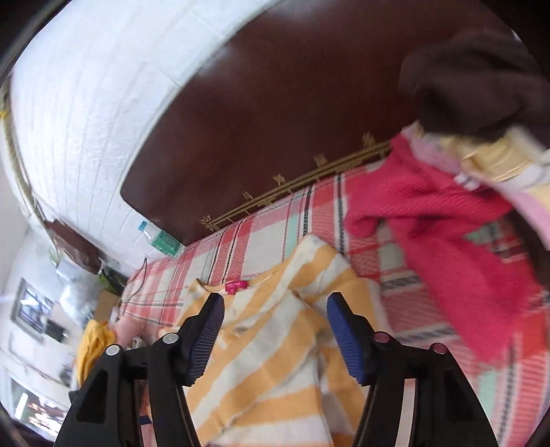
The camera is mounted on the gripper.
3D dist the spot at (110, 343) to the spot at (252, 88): 0.563 meters
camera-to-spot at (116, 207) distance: 0.514 meters
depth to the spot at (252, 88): 0.229 meters
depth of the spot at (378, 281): 0.173 meters
